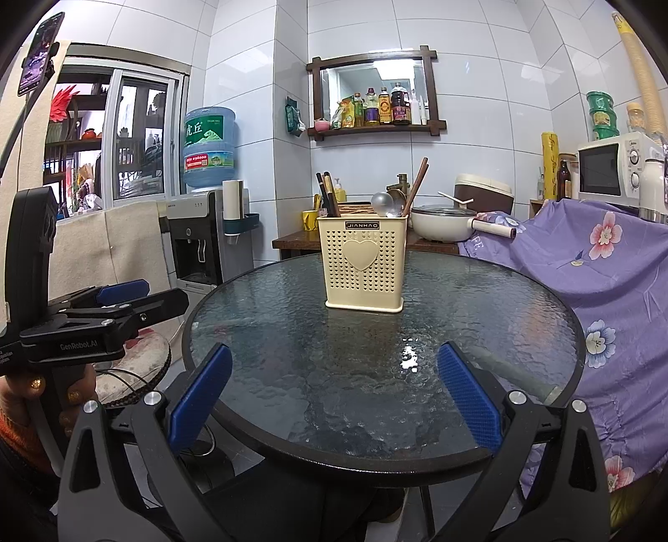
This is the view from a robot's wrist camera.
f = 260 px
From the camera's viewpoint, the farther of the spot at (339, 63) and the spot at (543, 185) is the spot at (339, 63).
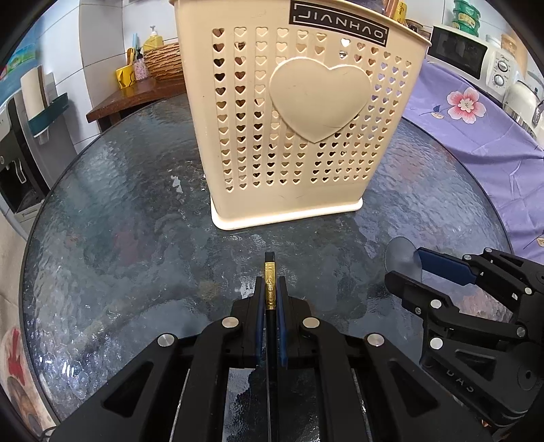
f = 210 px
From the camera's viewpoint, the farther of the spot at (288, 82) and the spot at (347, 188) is the spot at (347, 188).
